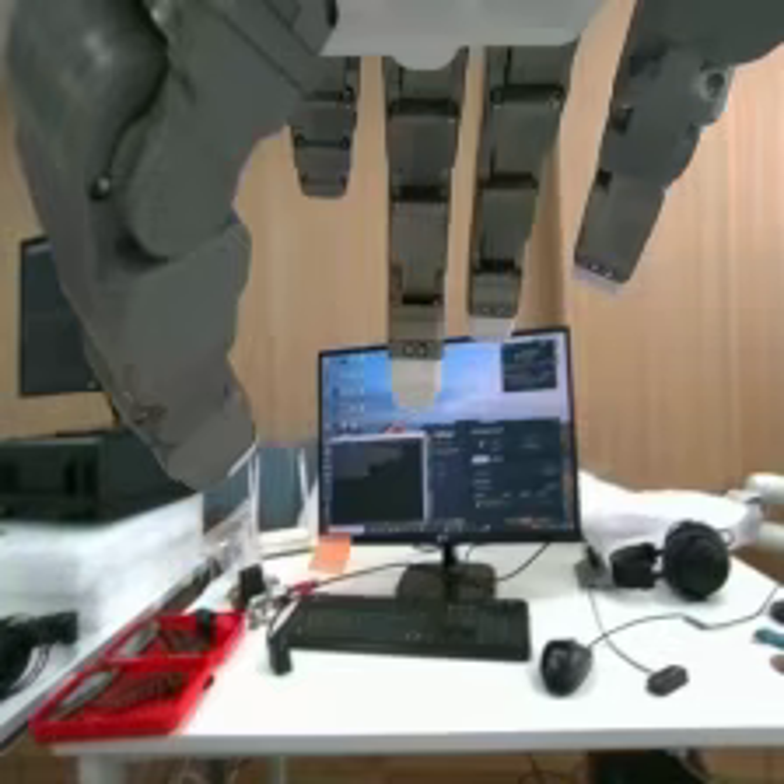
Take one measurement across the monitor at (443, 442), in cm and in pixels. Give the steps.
True size: about 52.8 cm
Endpoints: (320, 449), (571, 435)
Apparent size = sqrt((571 - 320)^2 + (449 - 435)^2) = 251 px
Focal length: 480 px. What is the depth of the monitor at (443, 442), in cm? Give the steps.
Distance from the camera = focal length * true size / apparent size = 480 * 52.8 / 251 = 101.0 cm
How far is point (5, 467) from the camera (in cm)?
111.0
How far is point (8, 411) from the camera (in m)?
2.657
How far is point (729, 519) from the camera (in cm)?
99.5
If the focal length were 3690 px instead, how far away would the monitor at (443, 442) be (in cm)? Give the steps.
Distance from the camera = focal length * true size / apparent size = 3690 * 52.8 / 251 = 776.2 cm
